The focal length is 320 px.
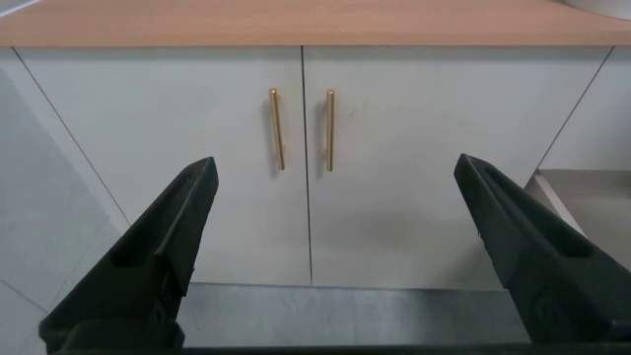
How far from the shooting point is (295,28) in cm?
39.8

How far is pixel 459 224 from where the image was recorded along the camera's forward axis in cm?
64.7

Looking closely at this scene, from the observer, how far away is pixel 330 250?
0.73 metres

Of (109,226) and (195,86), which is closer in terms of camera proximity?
(195,86)

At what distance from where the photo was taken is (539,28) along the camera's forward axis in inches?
15.72

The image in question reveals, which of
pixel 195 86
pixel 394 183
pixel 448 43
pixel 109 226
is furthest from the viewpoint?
pixel 109 226

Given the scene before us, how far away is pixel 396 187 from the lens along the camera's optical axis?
1.909 feet

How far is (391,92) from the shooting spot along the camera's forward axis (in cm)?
45.0

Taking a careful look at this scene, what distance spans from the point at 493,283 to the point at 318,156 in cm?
59.9

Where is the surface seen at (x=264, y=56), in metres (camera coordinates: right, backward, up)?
(-0.064, -0.424, 0.161)

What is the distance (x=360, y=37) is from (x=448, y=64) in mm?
123

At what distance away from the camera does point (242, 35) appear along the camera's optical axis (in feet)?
1.31

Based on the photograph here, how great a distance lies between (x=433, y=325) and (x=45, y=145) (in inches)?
37.92

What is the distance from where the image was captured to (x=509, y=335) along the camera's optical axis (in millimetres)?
870

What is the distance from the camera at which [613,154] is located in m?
0.51

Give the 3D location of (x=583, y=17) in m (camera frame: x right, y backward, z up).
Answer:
(0.371, -0.443, 0.223)

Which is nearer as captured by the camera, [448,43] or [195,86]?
[448,43]

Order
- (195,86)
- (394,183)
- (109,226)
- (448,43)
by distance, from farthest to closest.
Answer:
(109,226)
(394,183)
(195,86)
(448,43)

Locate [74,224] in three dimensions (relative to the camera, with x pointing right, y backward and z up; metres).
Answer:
(-0.443, -0.598, -0.083)

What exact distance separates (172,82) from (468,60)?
40.1 cm

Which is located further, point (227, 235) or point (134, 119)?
point (227, 235)

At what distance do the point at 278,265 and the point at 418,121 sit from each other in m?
0.48

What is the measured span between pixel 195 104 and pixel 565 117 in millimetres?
541
